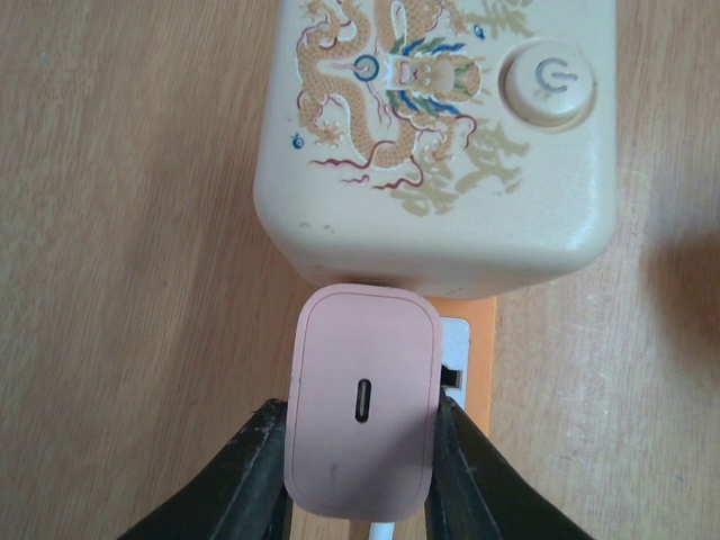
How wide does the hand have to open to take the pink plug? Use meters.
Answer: Approximately 0.027 m.
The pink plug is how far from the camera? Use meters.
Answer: Roughly 0.079 m.
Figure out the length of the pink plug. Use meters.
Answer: Roughly 0.042 m.
